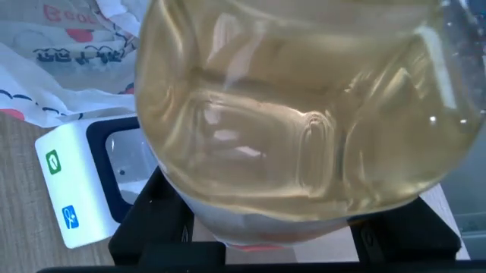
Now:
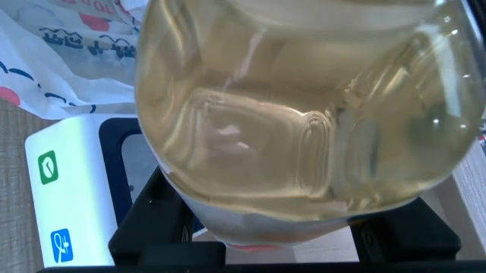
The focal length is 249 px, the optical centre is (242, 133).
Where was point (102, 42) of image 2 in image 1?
[87, 52]
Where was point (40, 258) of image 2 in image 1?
[57, 226]
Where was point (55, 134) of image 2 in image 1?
[55, 137]
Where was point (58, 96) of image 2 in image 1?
[52, 109]
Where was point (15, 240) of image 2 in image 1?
[38, 214]
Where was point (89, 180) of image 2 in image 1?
[82, 170]
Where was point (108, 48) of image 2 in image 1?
[93, 57]
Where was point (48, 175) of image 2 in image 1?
[54, 168]
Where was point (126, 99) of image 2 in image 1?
[106, 105]
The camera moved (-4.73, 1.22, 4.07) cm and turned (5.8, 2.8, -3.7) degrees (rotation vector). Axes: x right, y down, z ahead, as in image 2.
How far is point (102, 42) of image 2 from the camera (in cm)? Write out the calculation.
Same point in image 1: (87, 52)
Lens distortion: small
With the camera's turn undone = (87, 52) rotated by (-5.8, -2.8, 3.7) degrees = (79, 67)
Disparity in y = 67 - 42 = 25 px
Pixels from centre = 67 - 133 = -66 px
Depth = (focal length * move down - pixels from centre * move ahead) / disparity = (249 * 1.22 - (-66) * 4.07) / 25 = (303.78 - (-268.62)) / 25 = 572.4 / 25 = 22.9 cm
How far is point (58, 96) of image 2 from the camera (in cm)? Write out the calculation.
Same point in image 1: (52, 109)
Lens distortion: small
With the camera's turn undone = (52, 109) rotated by (-5.8, -2.8, 3.7) degrees = (35, 121)
Disparity in y = 121 - 96 = 25 px
Pixels from centre = 121 - 133 = -12 px
Depth = (focal length * move down - pixels from centre * move ahead) / disparity = (249 * 1.22 - (-12) * 4.07) / 25 = (303.78 - (-48.84)) / 25 = 352.62 / 25 = 14.1 cm
